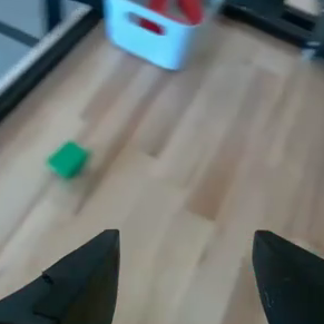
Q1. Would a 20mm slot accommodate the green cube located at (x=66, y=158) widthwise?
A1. no

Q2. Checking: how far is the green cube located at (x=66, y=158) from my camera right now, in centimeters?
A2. 39.7cm

